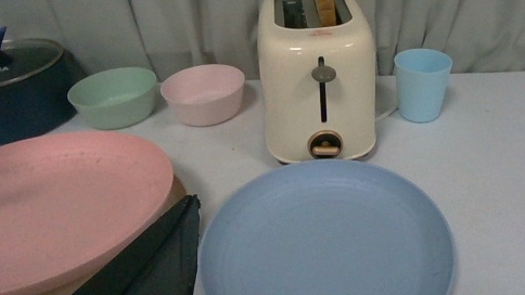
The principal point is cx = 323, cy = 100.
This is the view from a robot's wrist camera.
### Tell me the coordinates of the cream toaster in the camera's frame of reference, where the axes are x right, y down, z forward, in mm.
(-8, -11, 452)

